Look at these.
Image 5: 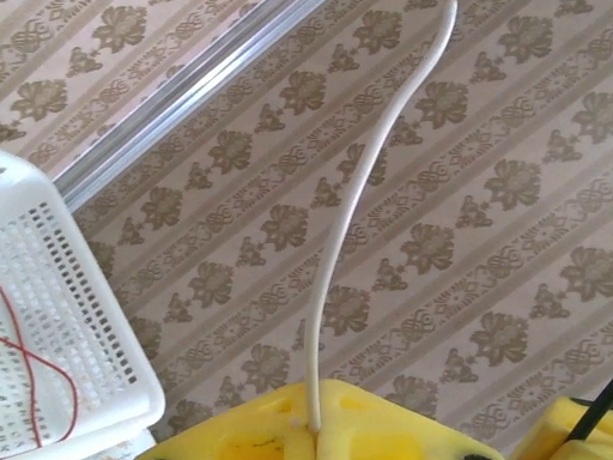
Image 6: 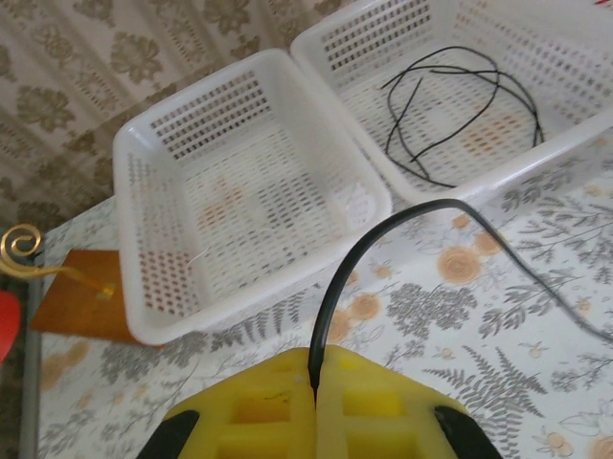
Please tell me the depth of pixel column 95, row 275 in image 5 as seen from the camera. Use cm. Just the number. 52.2
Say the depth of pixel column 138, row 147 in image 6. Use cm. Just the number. 51.6
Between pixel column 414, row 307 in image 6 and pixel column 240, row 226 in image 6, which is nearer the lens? pixel column 414, row 307 in image 6
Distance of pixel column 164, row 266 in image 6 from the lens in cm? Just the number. 42.0
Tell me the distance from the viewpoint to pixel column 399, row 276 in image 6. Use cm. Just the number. 39.8
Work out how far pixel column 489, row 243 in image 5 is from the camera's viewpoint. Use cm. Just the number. 58.5
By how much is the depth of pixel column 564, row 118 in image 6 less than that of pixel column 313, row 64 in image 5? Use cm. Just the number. 24.8
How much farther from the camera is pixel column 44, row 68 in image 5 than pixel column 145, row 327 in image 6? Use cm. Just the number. 21.2
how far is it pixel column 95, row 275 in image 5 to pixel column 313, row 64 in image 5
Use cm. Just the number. 40.8
